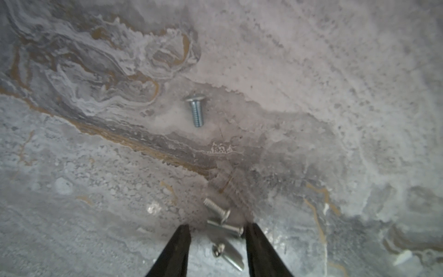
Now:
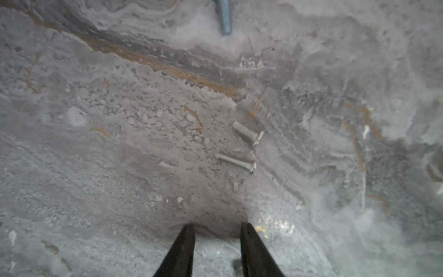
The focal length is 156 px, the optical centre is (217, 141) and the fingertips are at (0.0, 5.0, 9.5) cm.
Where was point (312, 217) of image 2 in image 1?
out of view
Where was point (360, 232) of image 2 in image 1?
out of view
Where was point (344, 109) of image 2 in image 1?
[305, 189]
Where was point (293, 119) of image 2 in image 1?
[259, 196]
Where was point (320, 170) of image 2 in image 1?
[285, 240]
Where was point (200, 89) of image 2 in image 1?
[175, 167]
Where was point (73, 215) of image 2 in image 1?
[55, 271]
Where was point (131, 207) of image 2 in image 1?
[110, 266]
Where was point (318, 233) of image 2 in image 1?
out of view
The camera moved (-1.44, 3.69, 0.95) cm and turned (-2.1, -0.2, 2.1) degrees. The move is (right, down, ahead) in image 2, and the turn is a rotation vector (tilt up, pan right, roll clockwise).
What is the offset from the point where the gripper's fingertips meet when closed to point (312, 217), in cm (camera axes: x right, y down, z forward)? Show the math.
Match in image 1: out of view, so can't triangulate
Estimated depth ≈ 9.4 cm
Right of the camera ≈ 5.7 cm
Down from the camera ≈ 4.3 cm
Offset = (right, down, depth) - fingertips = (5.7, 4.3, 9.4) - (0.0, 5.0, 9.5) = (5.7, -0.7, -0.1) cm
Would the fingertips close on that exact spot? no
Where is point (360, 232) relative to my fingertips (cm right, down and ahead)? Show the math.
Match in image 1: out of view, so can't triangulate
Estimated depth ≈ 9.6 cm
Right of the camera ≈ 8.9 cm
Down from the camera ≈ 5.2 cm
Offset = (right, down, depth) - fingertips = (8.9, 5.2, 9.6) - (0.0, 5.0, 9.5) = (8.9, 0.2, 0.1) cm
Would the fingertips close on that exact spot? no
